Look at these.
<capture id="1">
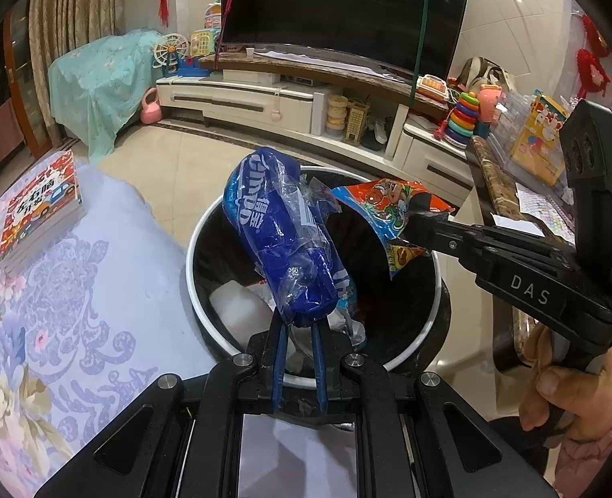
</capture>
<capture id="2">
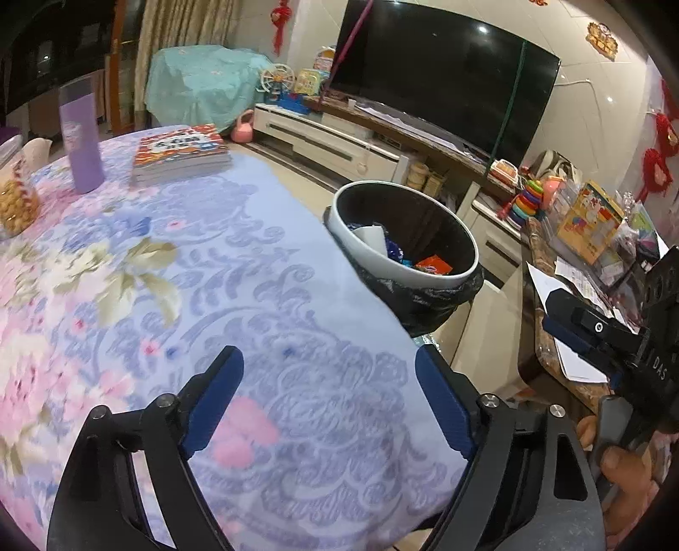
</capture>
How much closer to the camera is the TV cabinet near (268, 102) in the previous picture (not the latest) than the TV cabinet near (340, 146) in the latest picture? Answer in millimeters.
265
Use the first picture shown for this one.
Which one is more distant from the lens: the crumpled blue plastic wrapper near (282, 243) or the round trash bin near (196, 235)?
round trash bin
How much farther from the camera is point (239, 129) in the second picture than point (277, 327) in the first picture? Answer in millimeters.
1496
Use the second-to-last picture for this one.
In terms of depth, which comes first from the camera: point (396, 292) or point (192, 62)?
point (396, 292)
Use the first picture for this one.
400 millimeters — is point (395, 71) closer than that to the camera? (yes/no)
No
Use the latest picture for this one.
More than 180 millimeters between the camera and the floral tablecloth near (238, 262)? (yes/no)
Yes
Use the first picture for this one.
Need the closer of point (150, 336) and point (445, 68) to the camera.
point (150, 336)
